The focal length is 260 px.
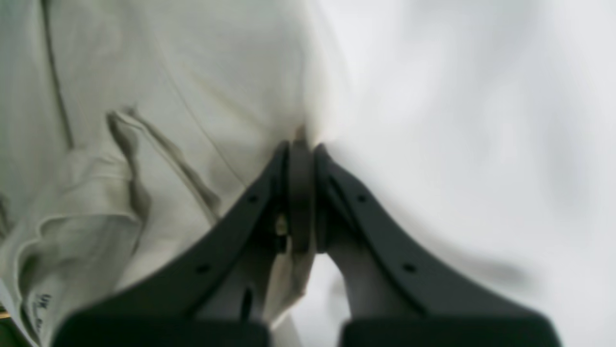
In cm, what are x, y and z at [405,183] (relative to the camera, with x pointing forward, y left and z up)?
(12.0, -4.4, -0.5)

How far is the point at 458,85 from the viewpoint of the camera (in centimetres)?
10.8

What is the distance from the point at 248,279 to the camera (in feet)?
0.238

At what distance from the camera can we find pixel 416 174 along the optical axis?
0.386 ft

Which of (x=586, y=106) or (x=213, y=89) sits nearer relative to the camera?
(x=586, y=106)

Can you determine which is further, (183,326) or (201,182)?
(201,182)

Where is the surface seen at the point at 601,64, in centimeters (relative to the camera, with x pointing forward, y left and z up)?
(9.1, -10.4, 3.9)

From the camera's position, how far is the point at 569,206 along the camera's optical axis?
0.098 meters

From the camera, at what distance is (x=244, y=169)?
13.2 cm

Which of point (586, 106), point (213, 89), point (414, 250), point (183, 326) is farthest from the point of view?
point (213, 89)

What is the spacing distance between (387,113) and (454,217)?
54mm

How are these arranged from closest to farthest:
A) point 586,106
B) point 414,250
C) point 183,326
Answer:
point 183,326
point 414,250
point 586,106

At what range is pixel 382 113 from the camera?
120mm

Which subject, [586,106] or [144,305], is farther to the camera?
[586,106]

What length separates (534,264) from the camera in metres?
0.102

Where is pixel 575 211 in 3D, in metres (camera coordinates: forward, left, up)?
(0.097, -0.100, -0.014)

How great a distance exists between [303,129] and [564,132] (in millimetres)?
102

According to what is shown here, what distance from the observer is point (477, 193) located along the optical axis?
110 millimetres

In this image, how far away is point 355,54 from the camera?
0.400 feet

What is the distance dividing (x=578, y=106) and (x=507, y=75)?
0.026 m

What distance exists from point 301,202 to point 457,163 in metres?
0.070

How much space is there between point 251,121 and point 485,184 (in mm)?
108
